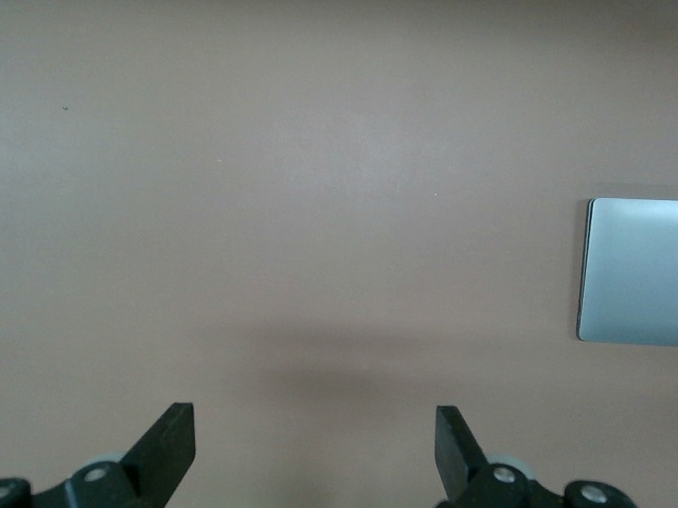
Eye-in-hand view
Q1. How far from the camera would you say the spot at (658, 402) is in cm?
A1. about 60.4 cm

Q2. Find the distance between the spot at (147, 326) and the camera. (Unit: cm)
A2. about 65.1 cm

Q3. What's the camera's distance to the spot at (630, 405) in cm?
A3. about 60.7 cm

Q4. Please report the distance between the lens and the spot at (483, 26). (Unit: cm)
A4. about 58.3 cm

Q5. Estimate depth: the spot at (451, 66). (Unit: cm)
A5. about 59.0 cm

